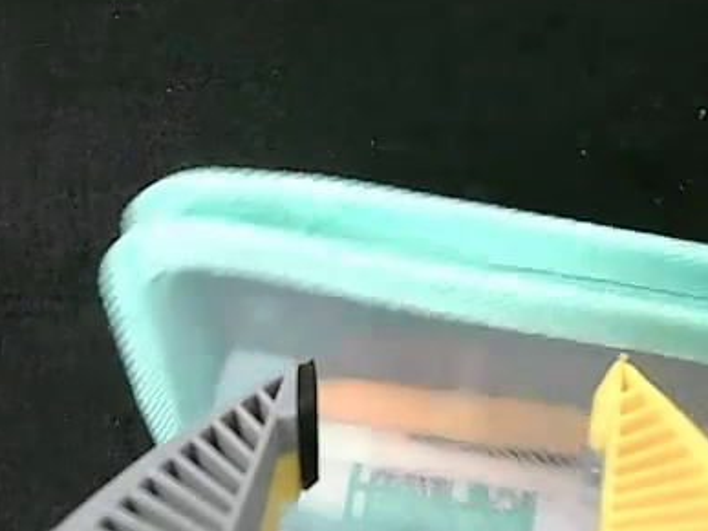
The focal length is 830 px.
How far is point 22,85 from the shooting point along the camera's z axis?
0.283m

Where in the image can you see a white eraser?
(427,500)

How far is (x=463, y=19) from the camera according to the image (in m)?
0.279

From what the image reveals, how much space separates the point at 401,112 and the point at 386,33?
30 mm

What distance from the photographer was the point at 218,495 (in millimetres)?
101

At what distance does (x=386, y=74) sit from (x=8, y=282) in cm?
13.8

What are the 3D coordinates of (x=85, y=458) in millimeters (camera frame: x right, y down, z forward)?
(-79, 56, 244)

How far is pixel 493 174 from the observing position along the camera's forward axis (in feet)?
0.855

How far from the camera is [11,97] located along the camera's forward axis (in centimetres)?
28.2

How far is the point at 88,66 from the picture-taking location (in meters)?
0.284

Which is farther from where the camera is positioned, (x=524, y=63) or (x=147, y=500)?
(x=524, y=63)

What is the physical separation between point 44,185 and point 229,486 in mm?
192

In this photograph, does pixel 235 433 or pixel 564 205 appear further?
pixel 564 205

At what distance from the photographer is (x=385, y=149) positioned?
266 millimetres

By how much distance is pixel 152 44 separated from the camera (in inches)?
11.21

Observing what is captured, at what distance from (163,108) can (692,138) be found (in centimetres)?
17.0

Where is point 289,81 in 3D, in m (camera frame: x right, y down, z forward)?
(-0.021, -0.061, 0.276)
